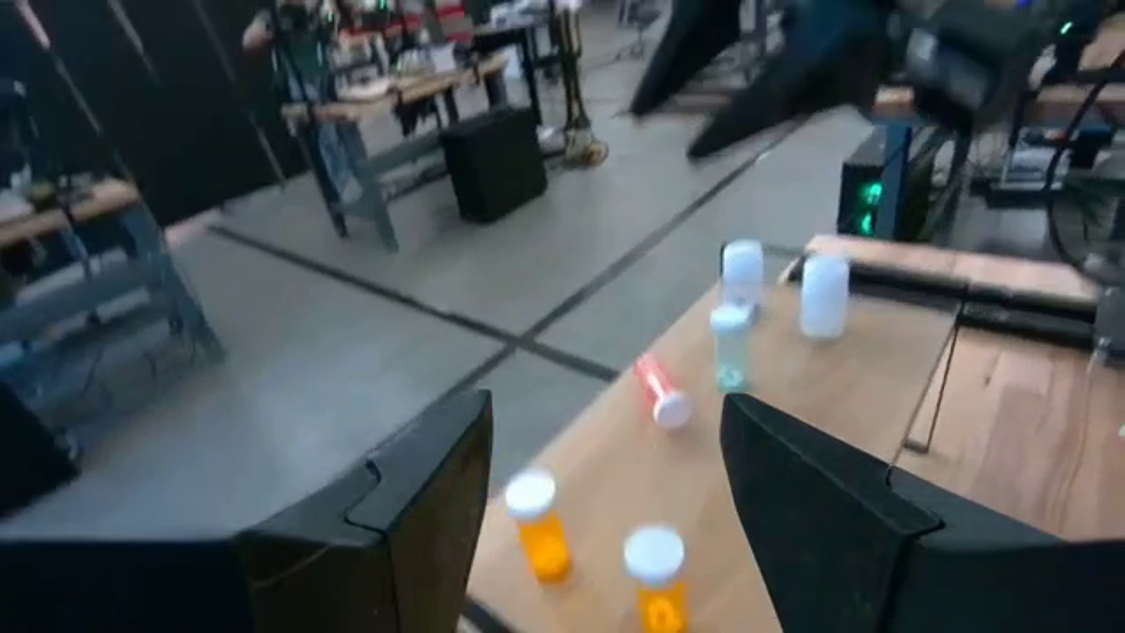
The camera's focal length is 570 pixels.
**Asked to hand over the right-hand one of the two as seen in the picture, which would you give, the small orange bottle near column 529, row 493 or the white bottle near column 827, row 275?**
the white bottle

**Suppose the white bottle near column 827, row 275 stays put and the small orange bottle near column 529, row 493 gets nudged away from it. Seen from the camera, does the small orange bottle near column 529, row 493 slide left or right?**
left

**First claim: the white bottle near column 827, row 275 is closer to the camera than the small orange bottle near column 529, row 493. Second claim: the small orange bottle near column 529, row 493 is closer to the camera than the white bottle near column 827, row 275. Which should be accepted, the first claim or the second claim?**
the second claim

